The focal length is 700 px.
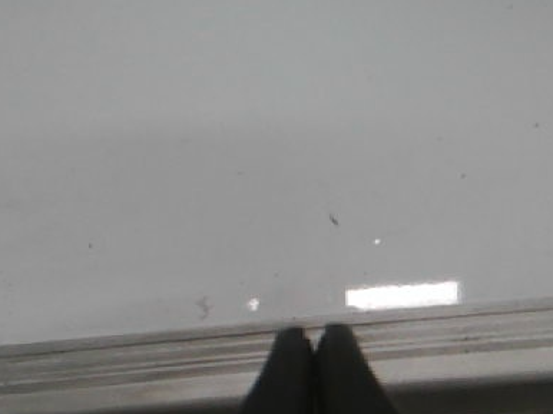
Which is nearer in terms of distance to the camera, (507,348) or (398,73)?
(507,348)

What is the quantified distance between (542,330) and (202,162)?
3.82 inches

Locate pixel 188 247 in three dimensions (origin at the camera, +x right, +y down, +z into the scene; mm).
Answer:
(-24, 11, 190)

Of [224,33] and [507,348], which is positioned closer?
[507,348]

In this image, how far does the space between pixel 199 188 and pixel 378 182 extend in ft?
0.159

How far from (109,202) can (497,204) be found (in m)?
0.105

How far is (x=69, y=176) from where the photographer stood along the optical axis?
191 mm

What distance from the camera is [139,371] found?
0.180m

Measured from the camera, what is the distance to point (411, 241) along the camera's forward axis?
18.8 centimetres

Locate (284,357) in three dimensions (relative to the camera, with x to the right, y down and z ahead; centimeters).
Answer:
(0.1, 2.1, 10.1)

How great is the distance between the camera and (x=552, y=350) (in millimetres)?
168

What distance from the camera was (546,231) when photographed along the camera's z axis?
0.182 meters

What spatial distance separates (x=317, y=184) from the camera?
0.190 metres

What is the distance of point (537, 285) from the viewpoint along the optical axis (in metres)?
0.183

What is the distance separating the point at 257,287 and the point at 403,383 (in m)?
0.046

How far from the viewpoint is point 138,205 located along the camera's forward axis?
191 mm

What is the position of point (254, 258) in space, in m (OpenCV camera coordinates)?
(-0.006, 0.014, 0.189)

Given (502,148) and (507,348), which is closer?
(507,348)

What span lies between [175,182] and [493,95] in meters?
0.090

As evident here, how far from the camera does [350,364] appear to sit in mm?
97

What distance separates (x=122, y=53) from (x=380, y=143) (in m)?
0.074
